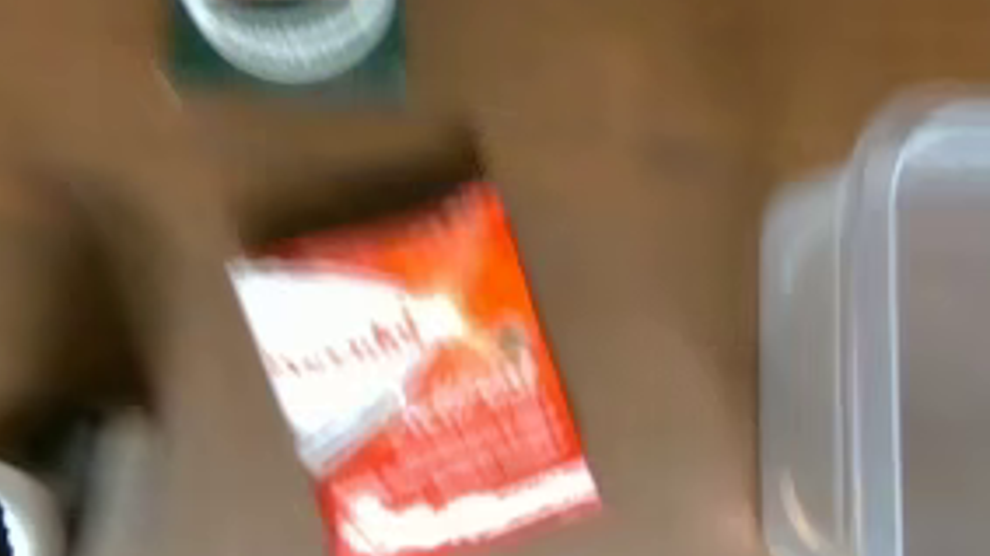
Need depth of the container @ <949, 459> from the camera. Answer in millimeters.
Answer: It's about 331 mm away.
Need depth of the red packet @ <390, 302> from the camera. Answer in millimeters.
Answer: It's about 283 mm away.
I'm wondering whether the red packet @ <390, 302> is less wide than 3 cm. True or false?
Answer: False
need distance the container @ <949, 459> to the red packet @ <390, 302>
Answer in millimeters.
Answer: Around 173 mm, point to point.
